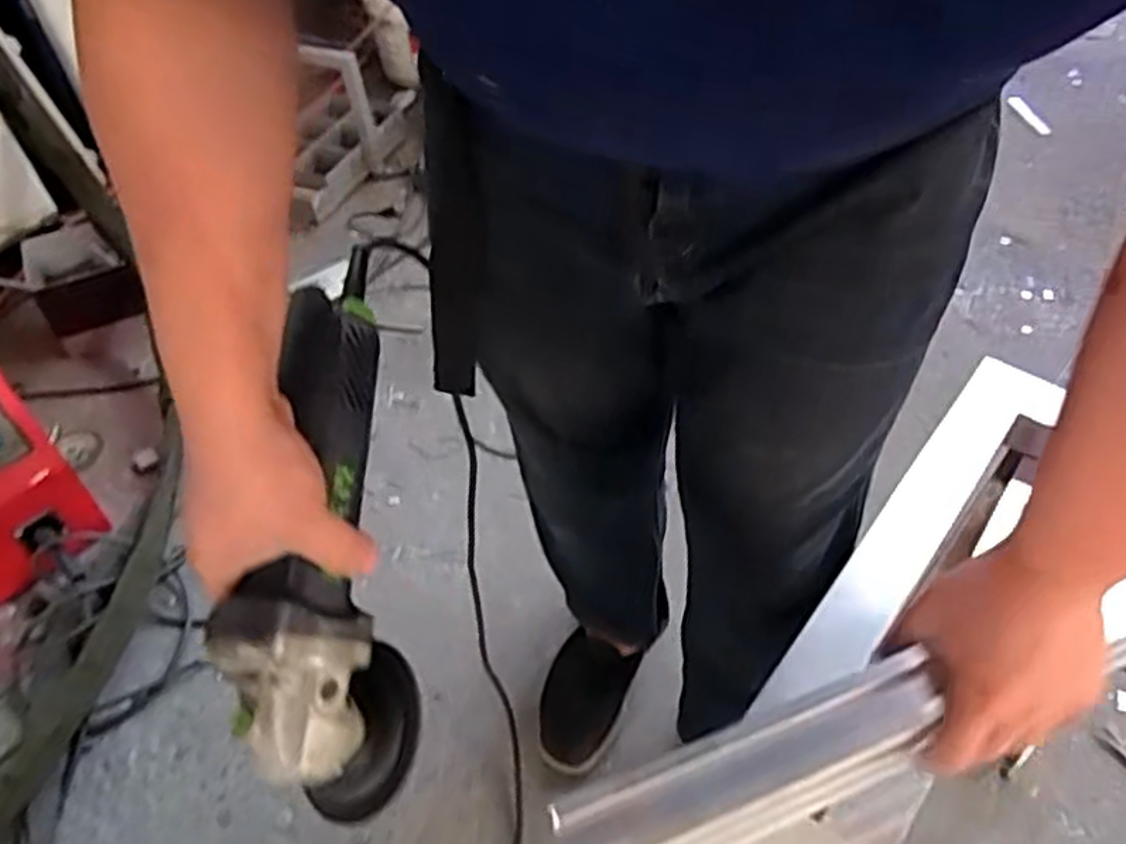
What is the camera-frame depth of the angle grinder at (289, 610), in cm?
49.1
